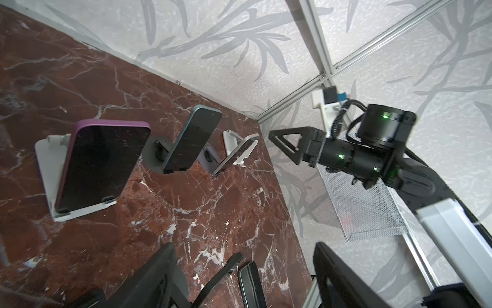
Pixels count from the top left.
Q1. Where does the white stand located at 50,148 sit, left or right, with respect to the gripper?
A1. Left

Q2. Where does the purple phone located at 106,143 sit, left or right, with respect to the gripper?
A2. Left

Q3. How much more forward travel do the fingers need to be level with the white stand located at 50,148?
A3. Roughly 15.9 cm

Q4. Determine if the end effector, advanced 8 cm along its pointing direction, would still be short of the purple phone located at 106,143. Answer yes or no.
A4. Yes

